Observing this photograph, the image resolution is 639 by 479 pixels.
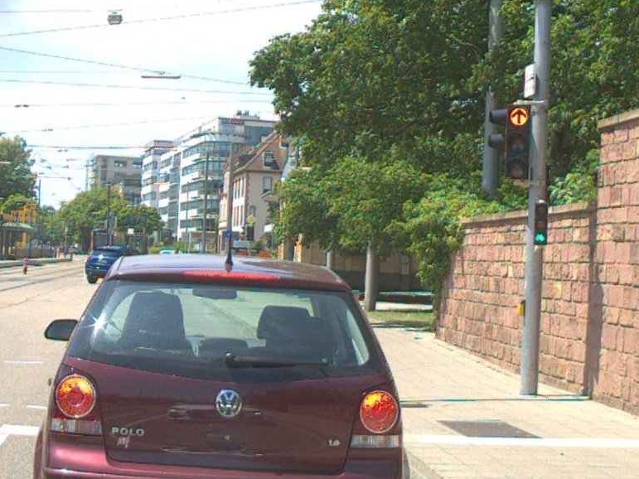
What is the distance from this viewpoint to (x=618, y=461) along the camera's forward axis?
9941mm

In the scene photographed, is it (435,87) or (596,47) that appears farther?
(435,87)

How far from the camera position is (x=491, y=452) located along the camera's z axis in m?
10.3

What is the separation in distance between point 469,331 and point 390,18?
7.56 m

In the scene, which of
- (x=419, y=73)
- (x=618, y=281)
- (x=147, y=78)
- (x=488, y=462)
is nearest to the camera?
(x=488, y=462)

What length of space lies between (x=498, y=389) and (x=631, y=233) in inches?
107

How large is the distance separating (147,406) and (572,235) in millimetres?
11638

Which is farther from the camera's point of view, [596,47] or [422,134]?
[422,134]

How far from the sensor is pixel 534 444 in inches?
424

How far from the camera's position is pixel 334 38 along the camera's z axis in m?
27.1

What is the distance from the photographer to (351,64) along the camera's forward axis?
26.4m

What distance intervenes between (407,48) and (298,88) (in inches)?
190

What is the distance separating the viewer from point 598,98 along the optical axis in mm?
22944

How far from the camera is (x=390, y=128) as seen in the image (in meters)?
30.6

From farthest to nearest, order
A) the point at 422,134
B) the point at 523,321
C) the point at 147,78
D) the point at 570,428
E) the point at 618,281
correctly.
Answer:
the point at 147,78 > the point at 422,134 > the point at 523,321 > the point at 618,281 > the point at 570,428

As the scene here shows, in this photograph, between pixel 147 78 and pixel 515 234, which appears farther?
pixel 147 78

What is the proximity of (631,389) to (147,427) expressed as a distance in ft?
30.8

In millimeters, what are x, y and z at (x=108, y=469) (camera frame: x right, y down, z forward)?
(-838, 870, 5257)

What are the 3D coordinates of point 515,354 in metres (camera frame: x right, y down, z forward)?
(2.68, 1.50, 18.60)

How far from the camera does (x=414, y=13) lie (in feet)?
83.6

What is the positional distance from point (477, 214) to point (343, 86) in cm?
521

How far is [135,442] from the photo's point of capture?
536 cm

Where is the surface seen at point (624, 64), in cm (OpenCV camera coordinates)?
(485, -267, 2182)
